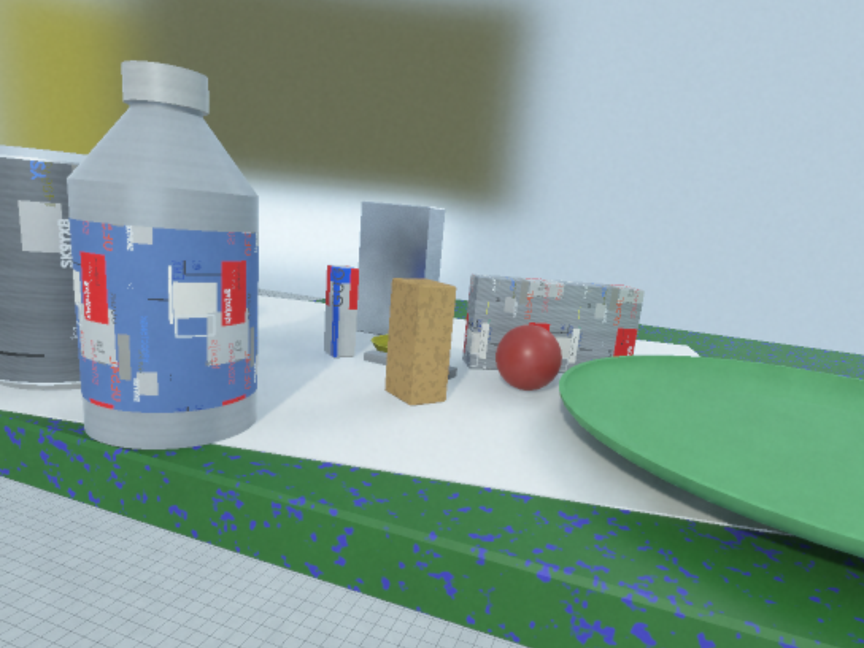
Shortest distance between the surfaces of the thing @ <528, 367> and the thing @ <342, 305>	99 mm
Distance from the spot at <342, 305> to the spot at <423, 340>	103 mm
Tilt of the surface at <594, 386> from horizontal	22 degrees
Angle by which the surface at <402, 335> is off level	90 degrees
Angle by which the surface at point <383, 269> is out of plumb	0 degrees
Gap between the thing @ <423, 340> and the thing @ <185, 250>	74 mm
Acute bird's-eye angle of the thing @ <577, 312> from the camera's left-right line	8 degrees
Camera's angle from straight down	80 degrees
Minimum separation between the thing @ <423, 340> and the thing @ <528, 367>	42 mm
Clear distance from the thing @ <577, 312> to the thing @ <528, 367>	22 mm
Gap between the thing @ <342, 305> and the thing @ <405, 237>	66 mm
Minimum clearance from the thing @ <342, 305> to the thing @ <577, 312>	76 mm
